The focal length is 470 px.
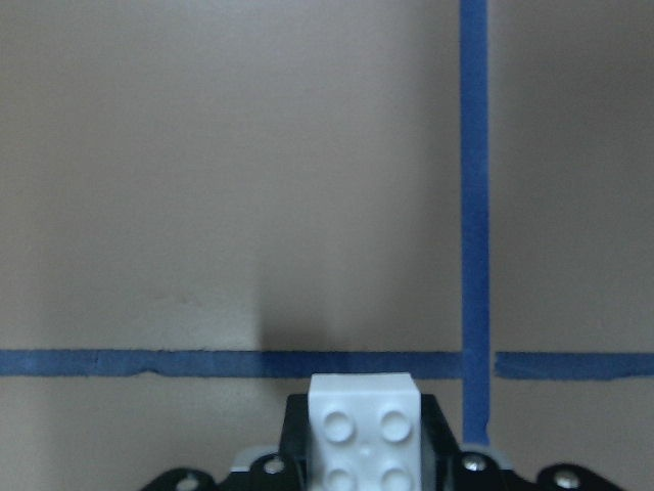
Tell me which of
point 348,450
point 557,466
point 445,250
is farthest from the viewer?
point 445,250

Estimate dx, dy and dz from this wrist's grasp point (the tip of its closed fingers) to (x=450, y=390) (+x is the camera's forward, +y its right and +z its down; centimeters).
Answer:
(2.2, 3.4, -0.2)

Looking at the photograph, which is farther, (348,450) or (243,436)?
(243,436)

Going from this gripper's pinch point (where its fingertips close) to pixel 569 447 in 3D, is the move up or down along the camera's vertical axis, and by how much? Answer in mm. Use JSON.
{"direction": "down", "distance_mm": 21}

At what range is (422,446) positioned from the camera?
0.14 metres

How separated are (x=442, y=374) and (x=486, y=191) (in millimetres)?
73

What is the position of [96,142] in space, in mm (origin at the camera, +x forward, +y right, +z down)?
(186, -92, -40)

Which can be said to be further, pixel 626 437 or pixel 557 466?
pixel 626 437

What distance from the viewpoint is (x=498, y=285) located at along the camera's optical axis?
0.18 m

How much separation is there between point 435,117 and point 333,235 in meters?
0.06

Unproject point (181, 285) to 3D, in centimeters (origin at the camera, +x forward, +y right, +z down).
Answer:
(18.5, -5.9, 1.6)

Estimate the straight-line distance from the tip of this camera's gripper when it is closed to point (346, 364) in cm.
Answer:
2.6

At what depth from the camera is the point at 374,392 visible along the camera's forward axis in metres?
0.14

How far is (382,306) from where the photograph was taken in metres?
0.18

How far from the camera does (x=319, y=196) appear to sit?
0.18 meters

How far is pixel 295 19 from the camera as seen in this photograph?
0.18 metres

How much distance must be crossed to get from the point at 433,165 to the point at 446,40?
48mm

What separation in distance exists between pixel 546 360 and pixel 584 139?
0.09 meters

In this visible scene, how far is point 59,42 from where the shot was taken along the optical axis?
0.18 m

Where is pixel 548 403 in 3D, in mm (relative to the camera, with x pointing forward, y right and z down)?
(184, 84, 62)

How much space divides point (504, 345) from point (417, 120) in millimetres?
93

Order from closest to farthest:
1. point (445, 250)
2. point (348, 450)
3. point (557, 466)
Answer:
point (557, 466)
point (348, 450)
point (445, 250)

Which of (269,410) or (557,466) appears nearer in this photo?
(557,466)

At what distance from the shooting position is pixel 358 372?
18.3cm

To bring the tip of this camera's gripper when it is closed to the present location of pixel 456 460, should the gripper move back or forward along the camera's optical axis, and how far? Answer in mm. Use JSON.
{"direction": "back", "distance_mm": 47}

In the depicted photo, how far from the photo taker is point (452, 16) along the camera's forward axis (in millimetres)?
182

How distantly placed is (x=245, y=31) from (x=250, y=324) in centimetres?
11.5
